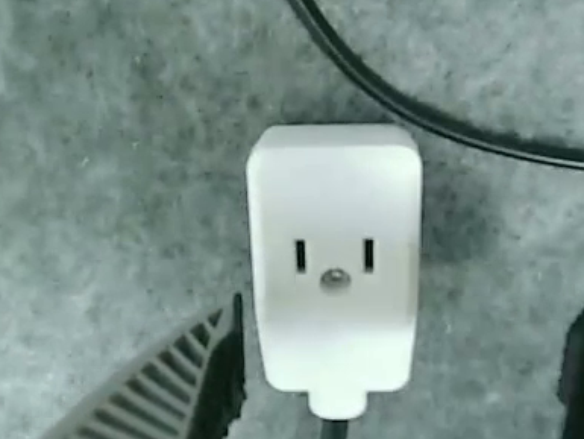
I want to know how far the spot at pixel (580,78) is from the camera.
5.0 in
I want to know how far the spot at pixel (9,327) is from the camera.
6.2 in
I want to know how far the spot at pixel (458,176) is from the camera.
5.4 in
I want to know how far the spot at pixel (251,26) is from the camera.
5.1 in
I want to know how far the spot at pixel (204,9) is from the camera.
5.1 in
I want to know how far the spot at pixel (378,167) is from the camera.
4.5 in
